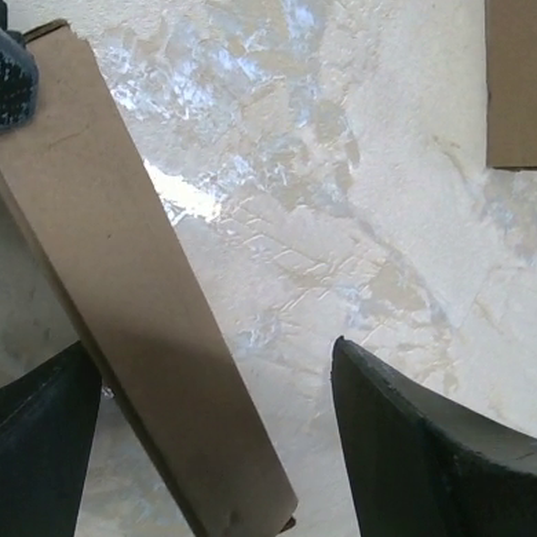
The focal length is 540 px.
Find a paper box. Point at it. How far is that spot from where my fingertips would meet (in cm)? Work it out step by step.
Where the fingertips would meet: pixel (215, 351), depth ≈ 14.9 cm
Paper box: pixel (130, 288), depth ≈ 11.3 cm
Forward = object depth - fingertip depth = 11.3 - 14.9 = -3.6 cm
Right of the fingertips ≈ -1.7 cm
Down from the fingertips ≈ -1.7 cm
Distance = √(forward² + right² + down²) = √((-3.6)² + (-1.7)² + (-1.7)²) = 4.3 cm
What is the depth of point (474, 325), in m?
0.30
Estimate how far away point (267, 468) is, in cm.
14.0
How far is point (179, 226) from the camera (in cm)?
20.7
